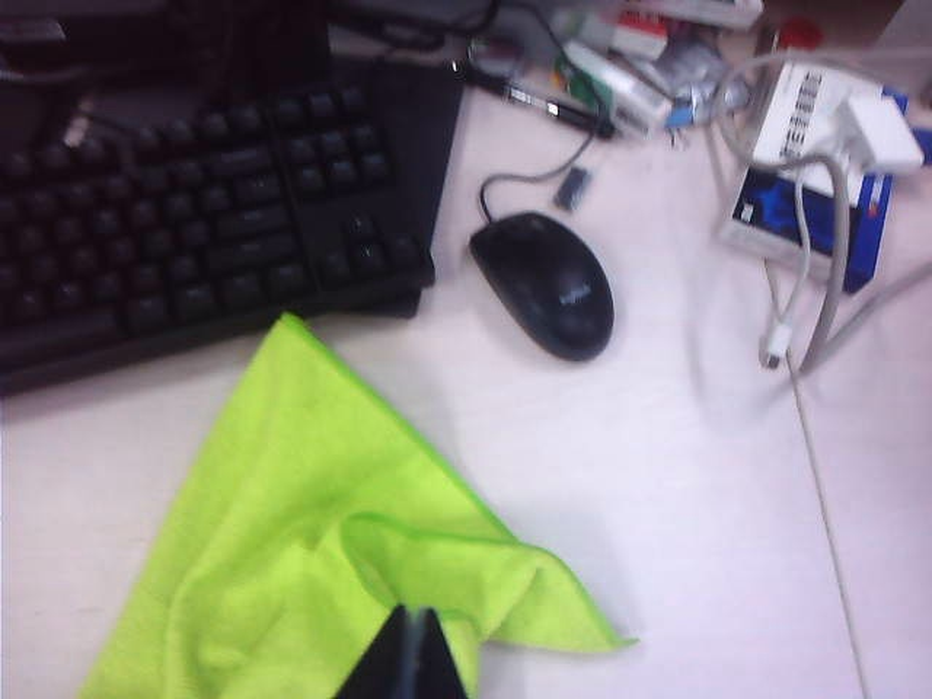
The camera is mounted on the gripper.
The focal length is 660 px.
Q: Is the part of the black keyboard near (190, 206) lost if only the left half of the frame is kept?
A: No
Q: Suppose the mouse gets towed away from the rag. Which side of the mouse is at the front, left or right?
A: Right
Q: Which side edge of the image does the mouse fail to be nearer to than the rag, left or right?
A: Left
